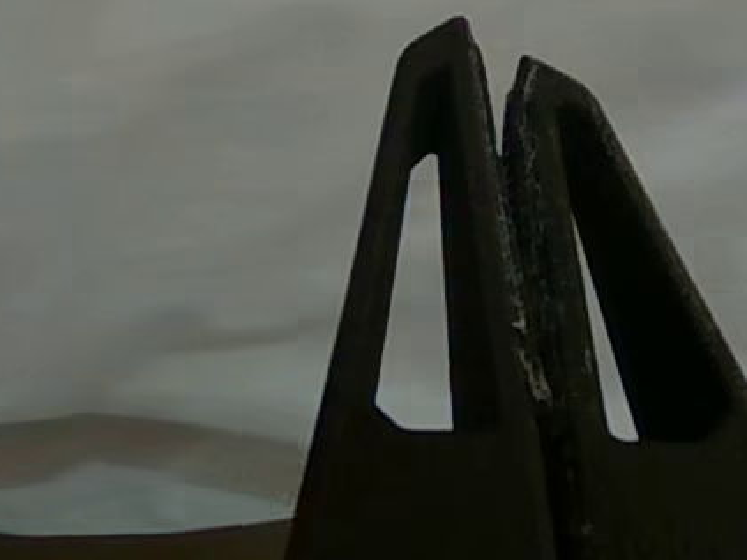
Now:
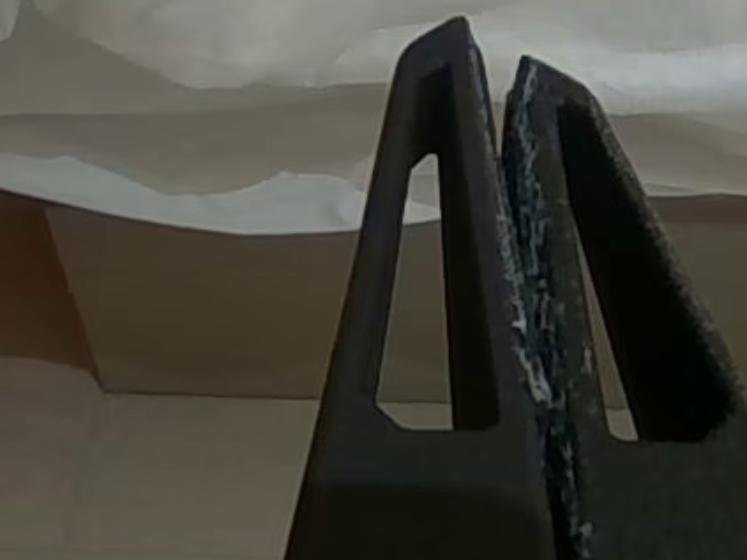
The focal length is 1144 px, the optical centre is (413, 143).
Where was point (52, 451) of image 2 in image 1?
out of view
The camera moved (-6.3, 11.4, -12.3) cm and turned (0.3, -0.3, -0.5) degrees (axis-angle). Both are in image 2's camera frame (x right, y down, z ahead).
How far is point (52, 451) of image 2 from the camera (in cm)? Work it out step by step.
Match in image 1: out of view, so can't triangulate
Depth by eye ≈ 83.6 cm
